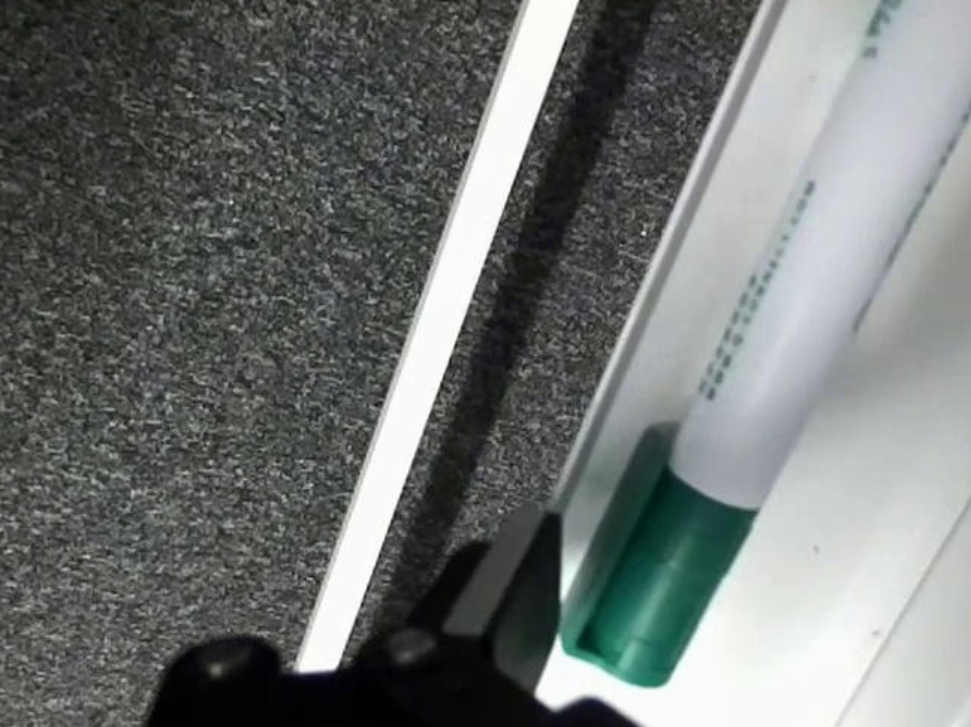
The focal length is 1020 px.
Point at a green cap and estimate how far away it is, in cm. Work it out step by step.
Pixel: (685, 537)
Edges: (617, 558), (706, 607)
Size in the image = sqrt((706 - 617)**2 + (607 - 558)**2) = 102 px
Real size ~ 1.6 cm
Depth = focal length * real size / size in the image = 1020 * 1.6 / 102 = 16.0 cm
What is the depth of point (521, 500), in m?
0.922
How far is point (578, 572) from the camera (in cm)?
16.9
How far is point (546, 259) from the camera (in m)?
0.826
